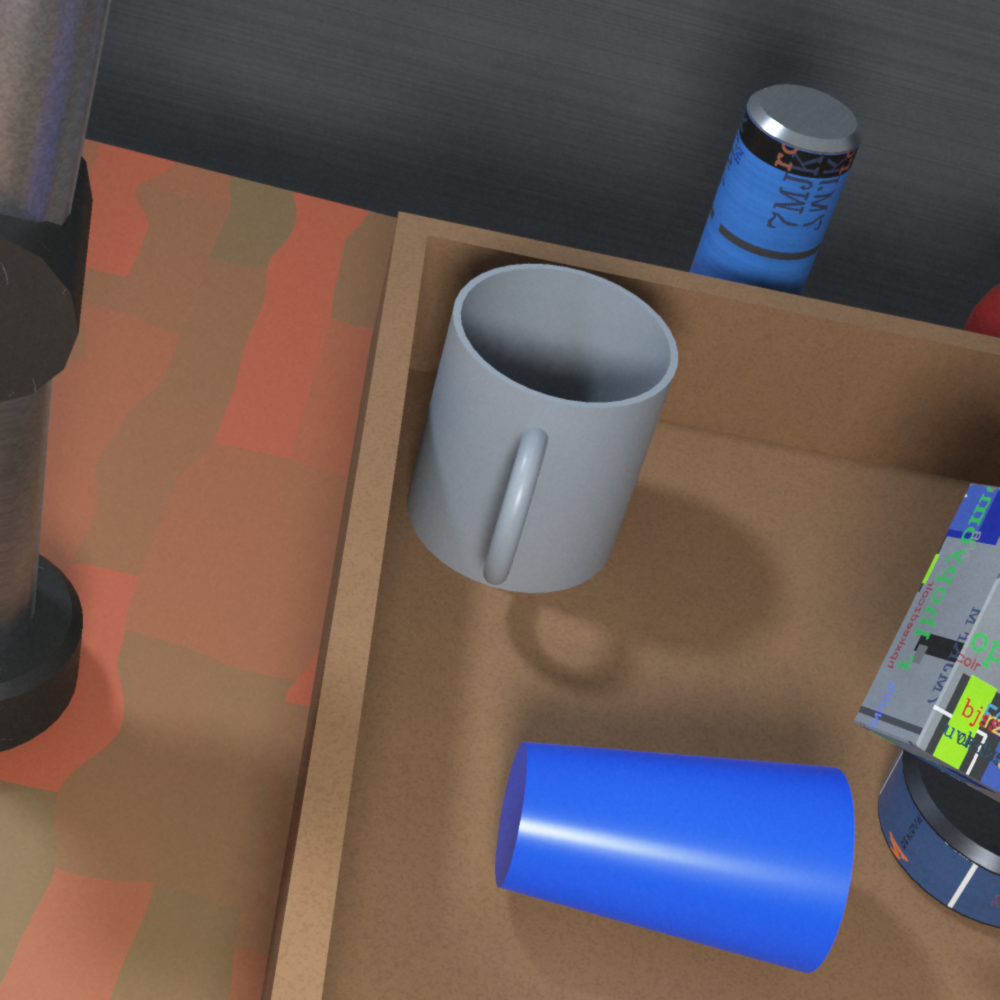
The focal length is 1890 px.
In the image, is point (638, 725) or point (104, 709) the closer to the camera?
point (104, 709)

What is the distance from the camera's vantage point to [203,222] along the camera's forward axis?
0.906 m

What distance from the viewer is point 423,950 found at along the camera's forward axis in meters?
0.622

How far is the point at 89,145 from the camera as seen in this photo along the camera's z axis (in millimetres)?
934

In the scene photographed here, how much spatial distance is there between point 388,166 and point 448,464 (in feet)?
1.870

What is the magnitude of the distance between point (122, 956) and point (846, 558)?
0.368 m

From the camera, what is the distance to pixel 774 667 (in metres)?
0.758

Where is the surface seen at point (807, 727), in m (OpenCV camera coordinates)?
(0.120, 0.089, 0.737)

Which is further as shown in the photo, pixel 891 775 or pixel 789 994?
pixel 891 775

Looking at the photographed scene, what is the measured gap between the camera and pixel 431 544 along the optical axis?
0.763 meters

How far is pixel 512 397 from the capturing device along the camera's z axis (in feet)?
2.293

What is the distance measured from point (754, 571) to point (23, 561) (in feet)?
1.052

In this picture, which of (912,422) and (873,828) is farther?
(912,422)

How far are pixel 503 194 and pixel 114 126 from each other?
26.6cm

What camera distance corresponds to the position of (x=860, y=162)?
4.002 feet

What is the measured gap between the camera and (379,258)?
3.003ft

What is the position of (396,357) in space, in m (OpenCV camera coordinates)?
(-0.040, -0.056, 0.736)
